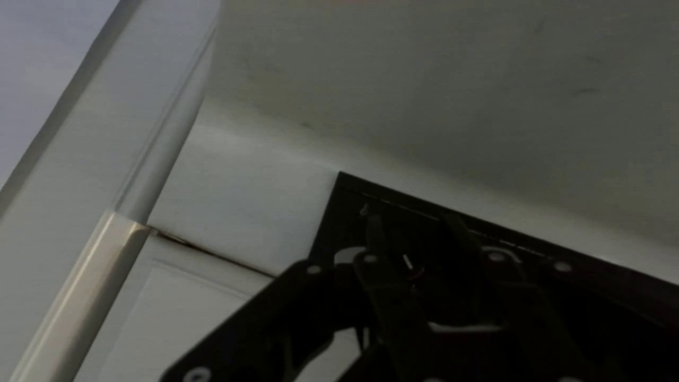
> What's the as-the-crow-flies distance from pixel column 311, row 364 to the dark panel at column 342, row 228? Report lengths in cm. Number only.
6
> Which is the closer of the two, pixel column 90, row 175 or pixel column 626, row 198?
pixel column 626, row 198
> Report the depth value at the dark panel at column 342, row 228. Report lengths in cm. Number only.
18
> Pixel column 626, row 198 and pixel column 90, row 175: distance? Report lengths in cm. Number only.
25
